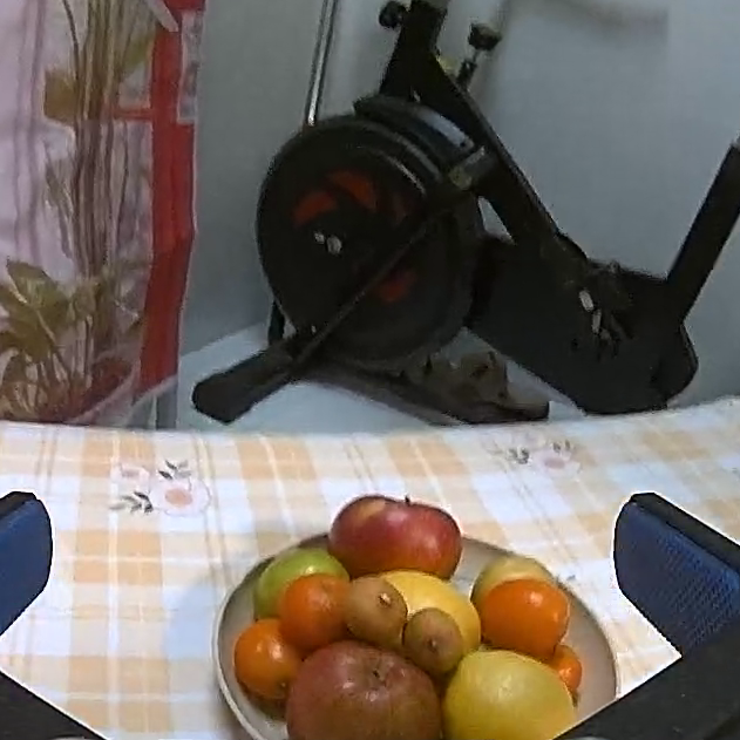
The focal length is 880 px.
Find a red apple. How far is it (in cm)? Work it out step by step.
Pixel: (395, 536)
Opposite edges: (328, 536), (462, 538)
Apparent size = √((462 − 328)² + (538 − 536)²) = 134 px
True size ≈ 6.8 cm
Distance from the camera = focal length × true size ÷ apparent size = 880 × 6.8 ÷ 134 = 44.7 cm
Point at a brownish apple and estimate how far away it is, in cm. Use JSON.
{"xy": [362, 694], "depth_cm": 32.5}
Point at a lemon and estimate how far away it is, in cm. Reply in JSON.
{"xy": [507, 694], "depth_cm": 33.2}
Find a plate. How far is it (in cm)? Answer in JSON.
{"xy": [597, 645], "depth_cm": 40.2}
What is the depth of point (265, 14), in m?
1.672
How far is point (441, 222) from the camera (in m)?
1.462
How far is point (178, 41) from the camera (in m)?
1.062
